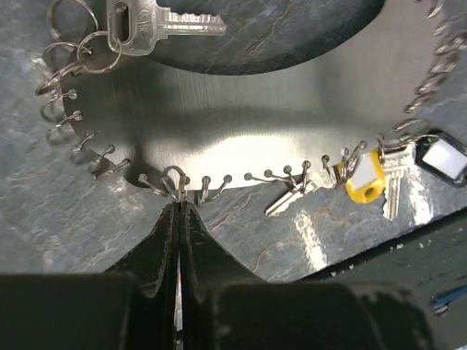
Relative position in the image: is the yellow-capped key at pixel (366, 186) right or left of the tag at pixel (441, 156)?
=> Left.
For grasp planning: is the width of the yellow-capped key more than 0.9 centimetres? Reply YES or NO.
=> YES.
